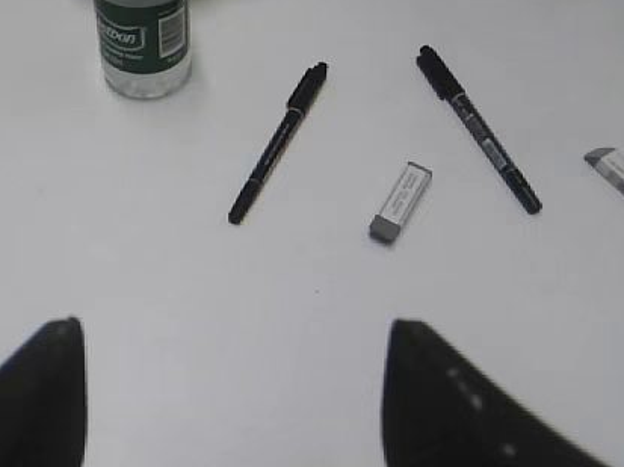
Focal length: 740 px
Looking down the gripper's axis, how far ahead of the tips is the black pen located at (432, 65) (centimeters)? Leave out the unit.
39.1
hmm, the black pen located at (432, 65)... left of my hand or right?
right
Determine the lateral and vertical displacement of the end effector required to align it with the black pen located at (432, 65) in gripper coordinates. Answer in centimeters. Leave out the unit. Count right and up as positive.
[14.0, -3.9]
